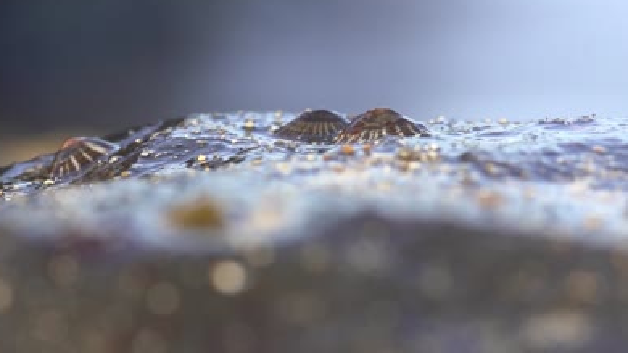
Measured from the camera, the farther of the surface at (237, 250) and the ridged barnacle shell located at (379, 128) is the ridged barnacle shell located at (379, 128).
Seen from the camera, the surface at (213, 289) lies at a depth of 20.7 centimeters.
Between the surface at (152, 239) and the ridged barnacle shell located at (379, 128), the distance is 14.9 centimeters.
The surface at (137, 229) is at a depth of 21.6 centimeters.
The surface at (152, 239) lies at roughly 21.3 centimeters from the camera.
